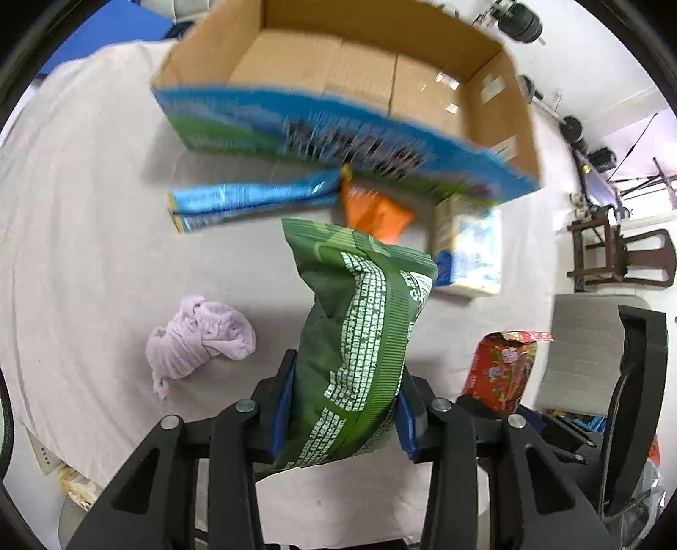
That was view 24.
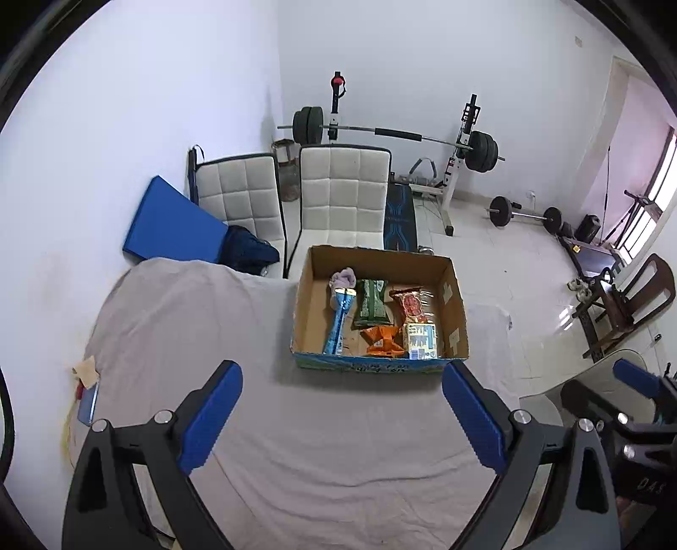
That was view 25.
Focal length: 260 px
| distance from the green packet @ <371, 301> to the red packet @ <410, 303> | 9.0 cm |
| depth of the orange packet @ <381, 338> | 52.5 cm |
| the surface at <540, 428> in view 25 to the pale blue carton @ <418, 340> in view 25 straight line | 44.1 cm |
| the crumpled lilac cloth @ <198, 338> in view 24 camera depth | 15.0 cm |
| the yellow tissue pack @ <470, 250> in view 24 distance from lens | 17.9 cm |
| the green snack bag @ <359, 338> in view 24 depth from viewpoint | 8.0 cm |
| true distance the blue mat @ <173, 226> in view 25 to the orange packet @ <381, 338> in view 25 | 77.8 cm |
